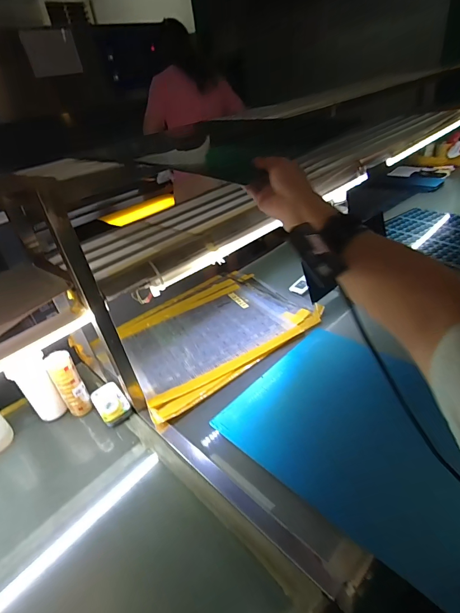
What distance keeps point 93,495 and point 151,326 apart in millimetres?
487

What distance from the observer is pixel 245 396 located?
2.592ft

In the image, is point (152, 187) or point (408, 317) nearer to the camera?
point (408, 317)

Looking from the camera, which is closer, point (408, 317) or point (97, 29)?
point (408, 317)

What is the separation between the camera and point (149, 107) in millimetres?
1664

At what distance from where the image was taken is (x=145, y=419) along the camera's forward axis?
0.766m

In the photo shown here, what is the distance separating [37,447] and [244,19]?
2.194 m

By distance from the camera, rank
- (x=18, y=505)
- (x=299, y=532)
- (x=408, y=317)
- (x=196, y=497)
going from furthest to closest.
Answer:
1. (x=18, y=505)
2. (x=196, y=497)
3. (x=299, y=532)
4. (x=408, y=317)

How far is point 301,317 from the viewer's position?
98.9 centimetres

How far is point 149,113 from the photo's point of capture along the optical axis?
5.533ft

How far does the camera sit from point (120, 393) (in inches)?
31.73

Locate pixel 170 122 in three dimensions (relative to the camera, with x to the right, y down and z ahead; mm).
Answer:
(-288, -892, 1673)

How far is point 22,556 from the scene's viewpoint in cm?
55.9

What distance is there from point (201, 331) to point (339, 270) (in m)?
0.664

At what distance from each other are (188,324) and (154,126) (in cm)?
119.3

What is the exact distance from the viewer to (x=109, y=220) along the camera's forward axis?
2.146m

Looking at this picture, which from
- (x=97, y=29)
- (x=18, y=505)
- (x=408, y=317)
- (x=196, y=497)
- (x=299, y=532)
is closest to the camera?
(x=408, y=317)

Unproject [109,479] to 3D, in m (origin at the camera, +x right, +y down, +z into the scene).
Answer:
(-0.232, 0.333, 0.668)

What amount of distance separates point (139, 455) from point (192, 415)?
13.4 cm

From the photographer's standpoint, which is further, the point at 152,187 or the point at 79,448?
the point at 152,187

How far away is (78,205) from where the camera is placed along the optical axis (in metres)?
2.034

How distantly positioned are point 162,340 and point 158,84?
1.271 metres

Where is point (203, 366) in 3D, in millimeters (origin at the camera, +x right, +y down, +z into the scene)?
(-67, 154, 886)
